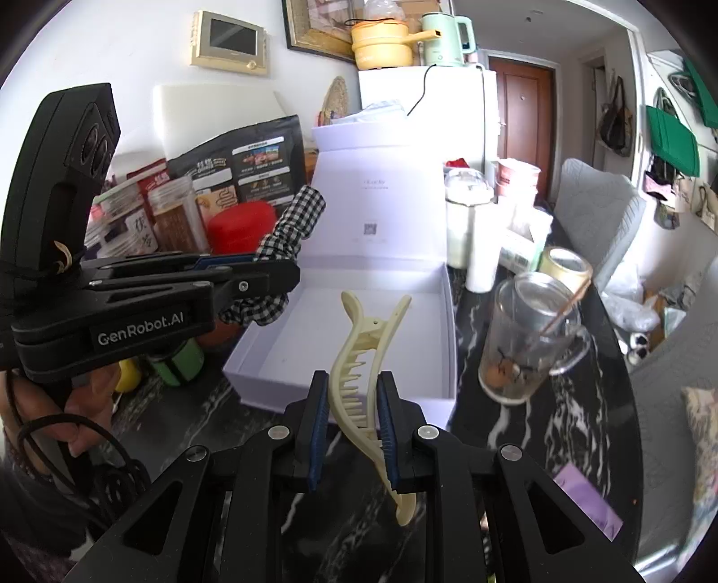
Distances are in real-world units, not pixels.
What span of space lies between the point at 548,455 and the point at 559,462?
16mm

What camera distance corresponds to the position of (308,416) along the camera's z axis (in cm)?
8.6

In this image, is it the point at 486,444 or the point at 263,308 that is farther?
the point at 486,444

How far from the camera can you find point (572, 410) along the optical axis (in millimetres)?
219

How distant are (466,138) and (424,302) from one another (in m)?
0.78

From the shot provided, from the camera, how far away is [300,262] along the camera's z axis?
1.360 feet

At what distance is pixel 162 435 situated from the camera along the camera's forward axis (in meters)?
0.24

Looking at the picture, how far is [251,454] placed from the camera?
0.221ft

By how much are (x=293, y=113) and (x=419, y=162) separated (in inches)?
19.32

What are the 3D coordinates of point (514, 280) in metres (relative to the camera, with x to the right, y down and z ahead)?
(0.157, -0.025, 0.235)

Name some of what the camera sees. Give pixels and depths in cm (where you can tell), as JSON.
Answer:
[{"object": "glass mug", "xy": [529, 341]}, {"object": "black marble table", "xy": [538, 449], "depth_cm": 19.9}, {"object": "scrunchie", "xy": [292, 224], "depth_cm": 16.2}, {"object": "purple card", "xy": [587, 502]}]

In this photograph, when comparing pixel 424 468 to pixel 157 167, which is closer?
pixel 424 468

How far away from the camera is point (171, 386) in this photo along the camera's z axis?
30.3 cm

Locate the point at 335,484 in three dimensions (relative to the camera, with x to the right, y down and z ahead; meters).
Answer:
(-0.015, 0.157, 0.209)

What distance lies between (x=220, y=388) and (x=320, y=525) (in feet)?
0.66

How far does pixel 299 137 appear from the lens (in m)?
0.38

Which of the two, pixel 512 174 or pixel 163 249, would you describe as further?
pixel 512 174

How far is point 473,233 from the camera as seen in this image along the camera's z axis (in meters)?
0.35
